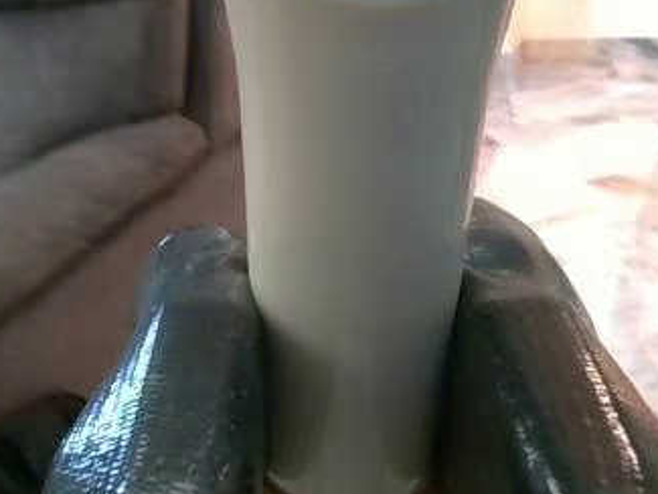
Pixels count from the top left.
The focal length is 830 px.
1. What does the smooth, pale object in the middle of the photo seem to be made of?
Plastic, by the look of it
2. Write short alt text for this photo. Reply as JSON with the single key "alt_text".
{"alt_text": "Close-up of a smooth, pale object held between two shiny dark gripper fingers, with padded furniture behind on the left and a bright area on the right"}
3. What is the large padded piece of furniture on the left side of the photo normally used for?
Sitting on
4. Work out how far point column 405, row 239 is from the camera's viewpoint.
7.2 centimeters.
5. How far is the point located at column 371, row 138 from me, looking through this camera?
6.7 centimeters.
6. The point located at column 371, row 138 and point column 393, row 254: distance?
1.1 centimeters.
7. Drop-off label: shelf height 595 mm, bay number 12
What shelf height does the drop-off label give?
595 mm
